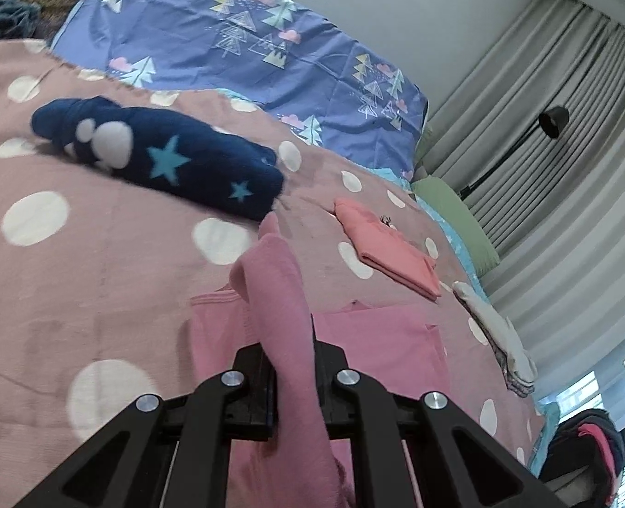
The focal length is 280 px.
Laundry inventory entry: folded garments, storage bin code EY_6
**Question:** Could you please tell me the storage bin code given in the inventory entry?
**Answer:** EY_6

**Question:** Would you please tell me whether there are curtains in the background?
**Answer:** Yes, there are.

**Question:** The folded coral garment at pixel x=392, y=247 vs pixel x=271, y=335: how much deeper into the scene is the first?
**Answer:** 389 mm

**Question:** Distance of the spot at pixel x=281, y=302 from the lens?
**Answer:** 101 mm

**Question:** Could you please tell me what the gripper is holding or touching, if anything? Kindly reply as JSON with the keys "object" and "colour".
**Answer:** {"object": "piece of fabric", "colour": "pink"}

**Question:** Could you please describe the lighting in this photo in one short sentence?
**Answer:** The scene is lit by soft, fairly even indoor light, with a brighter patch at the lower right.

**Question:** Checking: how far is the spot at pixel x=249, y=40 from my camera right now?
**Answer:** 699 mm

